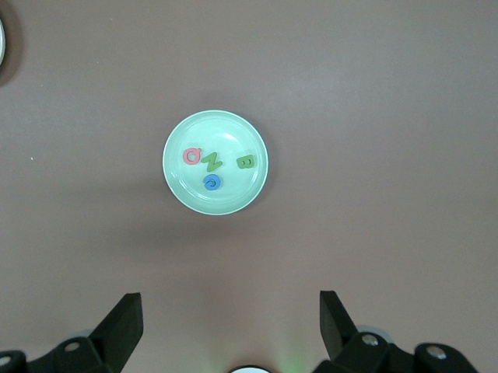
[request] If I wanted my jaws lined up with the mint green plate seen at (215,157), how far would I slide sideways?
[reply] 54 mm to the left to line up with the mint green plate seen at (215,157).
[request] up or down in the picture so the gripper points at the mint green plate seen at (215,157)
[reply] In the picture, up.
[request] What's the remaining forward stroke to the mint green plate seen at (215,157)?
[reply] Something like 430 mm.
